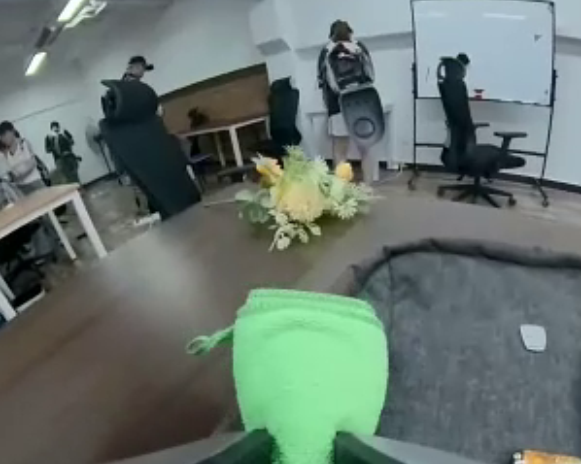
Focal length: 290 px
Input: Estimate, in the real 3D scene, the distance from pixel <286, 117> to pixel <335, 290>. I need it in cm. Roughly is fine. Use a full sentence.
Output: The actual distance between pixel <286, 117> and pixel <335, 290> is close to 344 centimeters.
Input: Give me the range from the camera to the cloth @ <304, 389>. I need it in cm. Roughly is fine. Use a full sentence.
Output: From the lens, the cloth @ <304, 389> is about 8 centimeters away.
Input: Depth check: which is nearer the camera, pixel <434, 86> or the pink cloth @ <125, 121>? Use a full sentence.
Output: The camera can't see the pink cloth from here.
